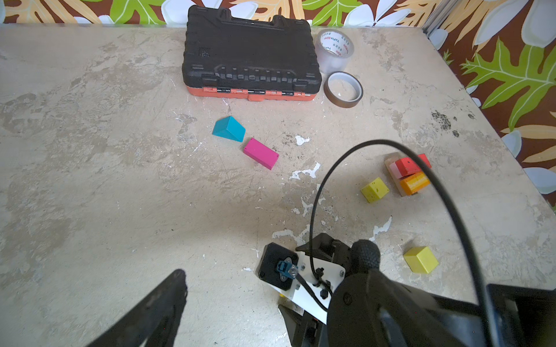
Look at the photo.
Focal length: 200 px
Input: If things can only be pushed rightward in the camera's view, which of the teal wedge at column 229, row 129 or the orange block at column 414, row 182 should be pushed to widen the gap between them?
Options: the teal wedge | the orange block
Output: the orange block
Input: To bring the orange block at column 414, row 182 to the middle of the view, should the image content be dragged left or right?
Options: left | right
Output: left
